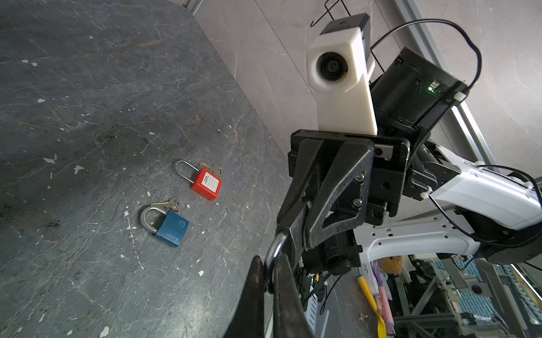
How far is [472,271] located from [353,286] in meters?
0.403

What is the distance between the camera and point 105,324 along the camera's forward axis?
190 mm

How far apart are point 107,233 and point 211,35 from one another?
2.193 ft

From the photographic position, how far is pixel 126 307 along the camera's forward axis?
0.207 m

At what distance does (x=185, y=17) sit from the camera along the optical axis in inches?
22.73

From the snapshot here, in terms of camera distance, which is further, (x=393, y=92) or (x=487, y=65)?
(x=487, y=65)

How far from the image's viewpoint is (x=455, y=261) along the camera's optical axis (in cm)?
65.2

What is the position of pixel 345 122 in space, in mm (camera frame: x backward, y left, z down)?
(-161, -63, -30)

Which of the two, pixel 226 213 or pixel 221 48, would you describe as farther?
pixel 221 48

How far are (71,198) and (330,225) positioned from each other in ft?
0.906

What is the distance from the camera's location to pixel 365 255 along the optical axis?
375mm

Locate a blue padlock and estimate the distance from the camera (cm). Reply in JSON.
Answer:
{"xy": [171, 230], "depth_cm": 26.3}

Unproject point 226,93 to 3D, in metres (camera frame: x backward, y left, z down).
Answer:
(-0.561, 0.131, -0.184)

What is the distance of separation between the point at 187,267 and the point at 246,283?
243mm

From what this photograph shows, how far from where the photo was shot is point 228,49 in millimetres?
675

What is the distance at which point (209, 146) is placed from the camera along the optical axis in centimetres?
41.2

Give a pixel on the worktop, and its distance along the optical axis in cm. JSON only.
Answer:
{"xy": [88, 117], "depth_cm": 25.9}

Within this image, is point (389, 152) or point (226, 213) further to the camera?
point (226, 213)

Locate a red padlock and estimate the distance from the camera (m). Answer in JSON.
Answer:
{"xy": [206, 185], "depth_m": 0.336}

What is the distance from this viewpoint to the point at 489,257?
0.314 meters
